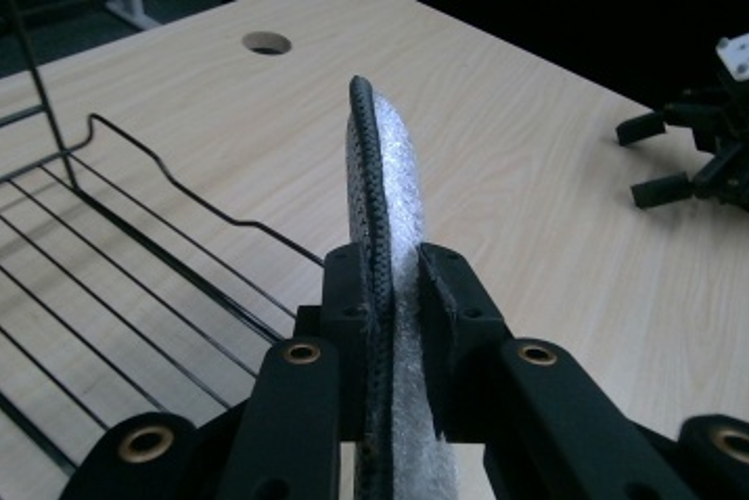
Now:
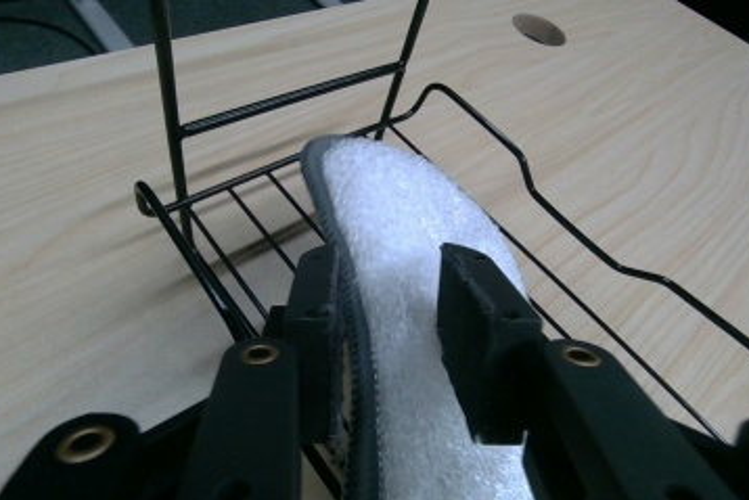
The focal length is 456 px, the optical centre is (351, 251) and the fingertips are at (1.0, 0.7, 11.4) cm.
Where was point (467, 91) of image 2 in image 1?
[183, 108]
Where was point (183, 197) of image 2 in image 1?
out of view
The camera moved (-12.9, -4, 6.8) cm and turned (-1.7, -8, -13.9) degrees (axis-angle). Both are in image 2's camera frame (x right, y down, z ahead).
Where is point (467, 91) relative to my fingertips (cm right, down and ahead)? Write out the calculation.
Match in image 1: (183, 108)
Lens distortion: small
Corrected for the turn = (183, 108) rotated by (1.7, 8, 13.9) degrees = (289, 70)
Disparity in x = 289 − 467 = -178 px
Pixels from centre = 289 − 351 = -62 px
Depth = (focal length × move right − pixels from centre × move ahead) / disparity = (456 × (-12.9) − (-62) × 6.8) / (-178) = (-5882.4 − (-421.6)) / (-178) = -5460.8 / (-178) = 30.7 cm
Right of the camera = (x − centre x) × depth / focal length = (467 − 351) × 30.7 / 456 = 7.8 cm
Down from the camera = (y − centre y) × depth / focal length = (91 − 251) × 30.7 / 456 = -10.8 cm
Offset = (right, down, depth) − fingertips = (7.8, -10.8, 30.7) − (1.0, 0.7, 11.4) = (6.8, -11.5, 19.3) cm
Would the fingertips close on that exact spot? no
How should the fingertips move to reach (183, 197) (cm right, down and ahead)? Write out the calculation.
Match in image 1: out of view, so can't triangulate
Depth ≈ 16.6 cm
Right of the camera = (x − centre x) × depth / focal length = (183 − 351) × 16.6 / 456 = -6.1 cm
Down from the camera = (y − centre y) × depth / focal length = (197 − 251) × 16.6 / 456 = -2.0 cm
Offset = (right, down, depth) − fingertips = (-6.1, -2.0, 16.6) − (1.0, 0.7, 11.4) = (-7.1, -2.7, 5.2) cm
Would the fingertips close on that exact spot? no
